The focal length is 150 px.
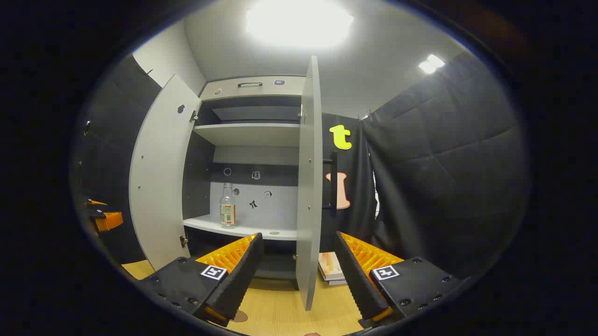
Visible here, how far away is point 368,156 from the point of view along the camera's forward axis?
47.86 inches

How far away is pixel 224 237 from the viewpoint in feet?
2.230

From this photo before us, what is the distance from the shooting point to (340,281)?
1.560 feet

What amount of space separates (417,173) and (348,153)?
62.5 cm

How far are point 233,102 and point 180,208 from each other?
2.092 ft

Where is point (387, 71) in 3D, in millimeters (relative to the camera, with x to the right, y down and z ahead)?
(779, -1005, 849)

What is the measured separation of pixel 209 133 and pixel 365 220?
127.3 centimetres

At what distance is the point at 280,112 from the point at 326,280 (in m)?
0.995

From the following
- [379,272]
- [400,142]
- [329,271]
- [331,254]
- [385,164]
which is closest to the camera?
[379,272]

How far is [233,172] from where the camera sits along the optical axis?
2.687ft

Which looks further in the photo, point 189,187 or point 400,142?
point 400,142

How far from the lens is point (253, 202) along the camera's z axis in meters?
0.810

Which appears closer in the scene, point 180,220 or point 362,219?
point 180,220

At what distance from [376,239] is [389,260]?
120.2 centimetres

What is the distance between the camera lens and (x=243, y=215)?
780mm

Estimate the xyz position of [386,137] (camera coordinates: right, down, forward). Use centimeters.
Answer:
(67.9, -30.5, 100.1)

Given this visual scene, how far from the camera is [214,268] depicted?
6.5 cm

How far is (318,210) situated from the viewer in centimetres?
20.9

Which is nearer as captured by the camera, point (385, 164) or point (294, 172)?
point (294, 172)

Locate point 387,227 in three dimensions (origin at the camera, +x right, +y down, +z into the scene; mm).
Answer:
(668, 474, 912)

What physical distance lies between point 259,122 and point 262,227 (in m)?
0.705

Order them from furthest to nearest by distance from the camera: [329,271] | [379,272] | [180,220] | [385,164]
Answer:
1. [385,164]
2. [329,271]
3. [180,220]
4. [379,272]

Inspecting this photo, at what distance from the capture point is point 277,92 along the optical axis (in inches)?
24.31
